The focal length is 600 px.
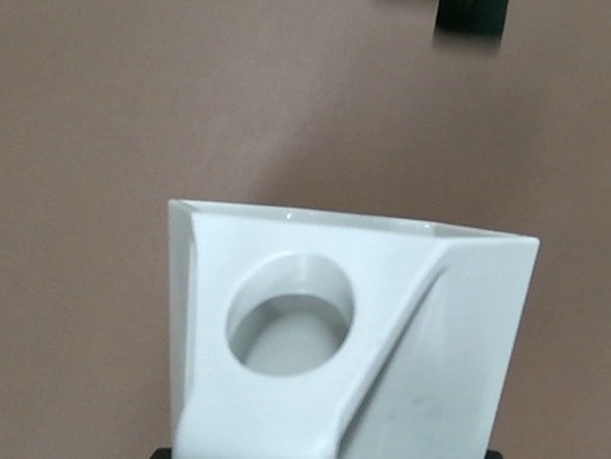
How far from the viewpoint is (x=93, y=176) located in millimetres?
545

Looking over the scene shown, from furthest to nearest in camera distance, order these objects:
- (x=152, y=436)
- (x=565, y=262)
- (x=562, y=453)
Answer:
1. (x=565, y=262)
2. (x=562, y=453)
3. (x=152, y=436)

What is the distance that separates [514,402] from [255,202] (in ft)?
1.00

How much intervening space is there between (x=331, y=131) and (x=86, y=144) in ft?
0.72

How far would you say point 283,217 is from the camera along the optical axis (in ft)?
0.40

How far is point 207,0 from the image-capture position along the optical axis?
59.6 cm

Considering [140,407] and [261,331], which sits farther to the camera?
[140,407]

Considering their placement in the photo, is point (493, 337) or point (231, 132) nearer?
point (493, 337)

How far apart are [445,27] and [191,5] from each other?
36.1 cm

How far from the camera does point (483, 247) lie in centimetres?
11.5

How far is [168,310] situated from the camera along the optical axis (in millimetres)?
525

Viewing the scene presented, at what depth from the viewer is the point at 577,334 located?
0.56 m

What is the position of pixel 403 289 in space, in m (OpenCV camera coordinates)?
(0.018, 0.011, 0.108)

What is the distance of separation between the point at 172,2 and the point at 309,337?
1.797 ft

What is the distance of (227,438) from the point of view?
0.10 m

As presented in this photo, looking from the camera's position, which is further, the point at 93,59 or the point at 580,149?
the point at 580,149

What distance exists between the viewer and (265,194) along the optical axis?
0.56 metres

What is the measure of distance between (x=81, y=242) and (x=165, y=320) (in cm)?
9.7

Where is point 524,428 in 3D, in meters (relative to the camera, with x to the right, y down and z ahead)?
(0.205, 0.187, 0.535)

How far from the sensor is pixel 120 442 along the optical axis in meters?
0.50

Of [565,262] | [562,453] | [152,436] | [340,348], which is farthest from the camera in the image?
[565,262]

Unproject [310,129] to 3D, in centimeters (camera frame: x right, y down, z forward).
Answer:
(0.6, -9.4, 57.8)

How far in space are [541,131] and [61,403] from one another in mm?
516
